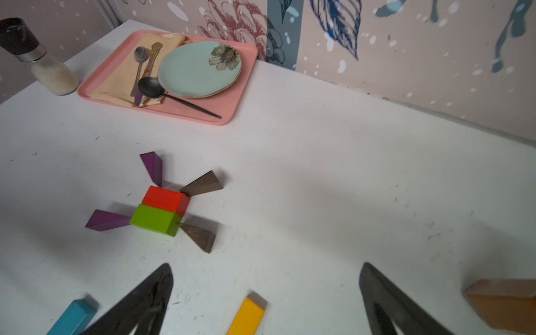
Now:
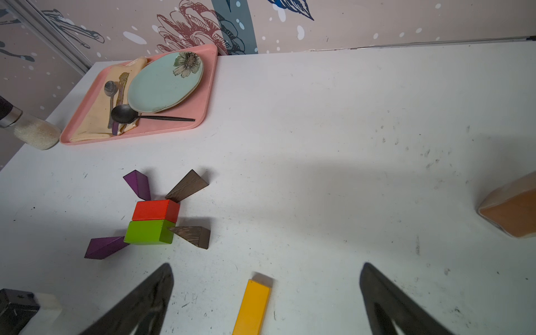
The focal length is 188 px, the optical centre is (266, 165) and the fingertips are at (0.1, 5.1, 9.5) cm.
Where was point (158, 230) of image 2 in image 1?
[166, 222]
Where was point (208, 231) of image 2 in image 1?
[214, 236]
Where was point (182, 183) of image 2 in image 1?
[199, 181]
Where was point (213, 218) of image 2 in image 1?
[220, 224]
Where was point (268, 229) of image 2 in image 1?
[272, 251]
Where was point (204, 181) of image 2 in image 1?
[219, 184]
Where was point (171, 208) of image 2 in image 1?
[182, 202]
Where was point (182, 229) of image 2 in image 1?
[191, 228]
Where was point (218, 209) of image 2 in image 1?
[227, 216]
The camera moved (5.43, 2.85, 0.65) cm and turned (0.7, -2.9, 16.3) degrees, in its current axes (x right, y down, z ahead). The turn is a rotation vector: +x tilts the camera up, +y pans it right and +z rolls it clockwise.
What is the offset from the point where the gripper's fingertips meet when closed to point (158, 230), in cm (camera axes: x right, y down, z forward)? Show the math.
Match in image 1: (166, 222)
Lens distortion: small
With the camera's turn undone = (166, 222) rotated by (-0.7, 2.9, -16.3) degrees = (197, 247)
Disparity in x = 197 - 158 = 39 px
Pixels from centre = 197 - 266 = -69 px
Depth = (focal length * move right - pixels from centre * move ahead) / disparity = (188 * 5.43 - (-69) * 0.65) / 39 = (1020.84 - (-44.85)) / 39 = 1065.69 / 39 = 27.3 cm
Right of the camera: about -15.8 cm
Down from the camera: about 8.7 cm
Offset = (right, down, depth) - fingertips = (-15.8, 8.7, 27.3) - (0.1, 5.1, 9.5) = (-15.9, 3.6, 17.8) cm
Between the fingers? no
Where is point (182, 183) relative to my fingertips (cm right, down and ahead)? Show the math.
Match in image 1: (199, 181)
Lens distortion: small
With the camera's turn undone = (199, 181) rotated by (-0.7, 2.9, -16.3) degrees = (217, 200)
Disparity in x = 217 - 182 = 35 px
Pixels from centre = 217 - 266 = -49 px
Depth = (focal length * move right - pixels from centre * move ahead) / disparity = (188 * 5.43 - (-49) * 0.65) / 35 = (1020.84 - (-31.85)) / 35 = 1052.69 / 35 = 30.1 cm
Right of the camera: about -13.4 cm
Down from the camera: about 2.7 cm
Offset = (right, down, depth) - fingertips = (-13.4, 2.7, 30.1) - (0.1, 5.1, 9.5) = (-13.5, -2.4, 20.6) cm
Between the fingers? no
